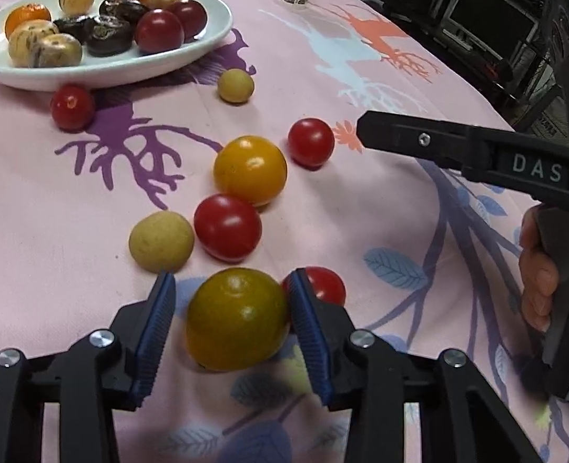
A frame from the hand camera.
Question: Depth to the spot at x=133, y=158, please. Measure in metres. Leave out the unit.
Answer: 0.165

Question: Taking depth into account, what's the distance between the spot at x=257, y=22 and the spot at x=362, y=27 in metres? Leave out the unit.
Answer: 0.174

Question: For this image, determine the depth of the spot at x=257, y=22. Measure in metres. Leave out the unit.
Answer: 0.324

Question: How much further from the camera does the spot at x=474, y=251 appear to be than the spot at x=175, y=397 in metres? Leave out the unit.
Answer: 0.103

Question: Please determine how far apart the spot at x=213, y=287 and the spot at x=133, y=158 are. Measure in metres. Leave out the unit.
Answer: 0.102

